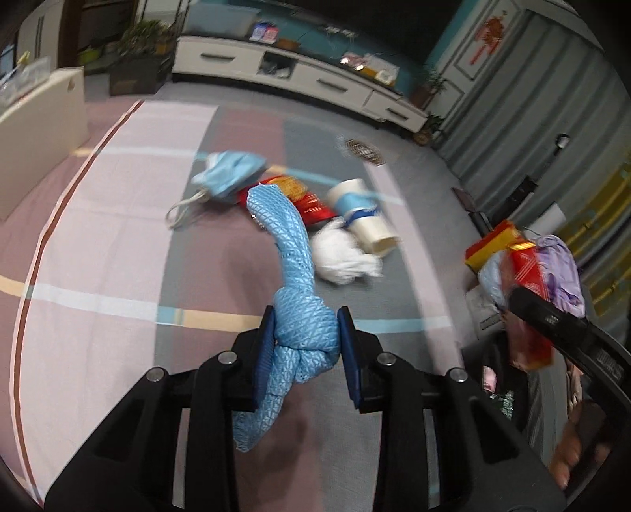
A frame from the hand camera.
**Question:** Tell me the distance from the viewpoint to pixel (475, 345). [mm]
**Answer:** 294 mm

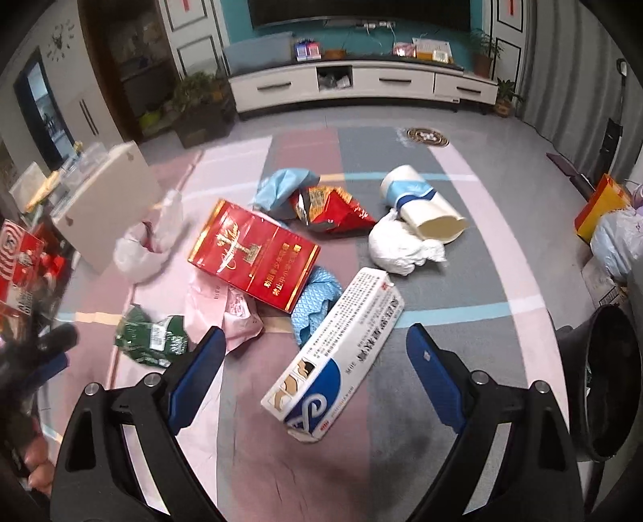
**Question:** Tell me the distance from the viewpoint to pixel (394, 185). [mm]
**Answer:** 233 mm

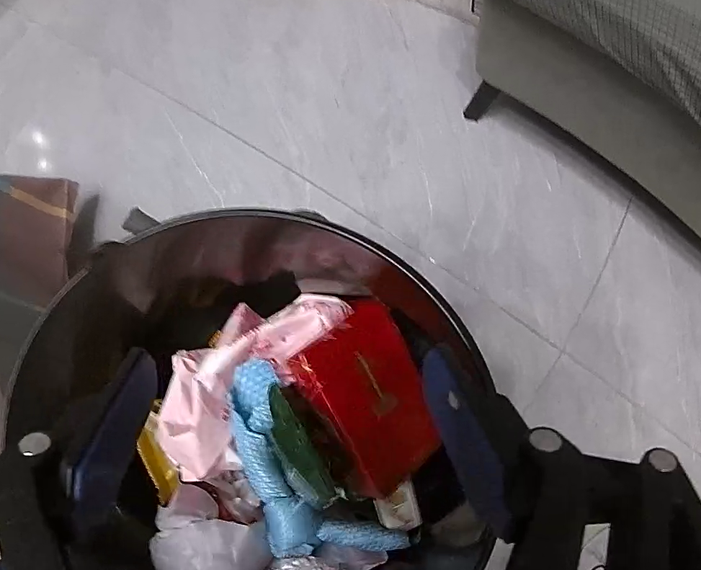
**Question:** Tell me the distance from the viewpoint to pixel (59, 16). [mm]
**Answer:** 864 mm

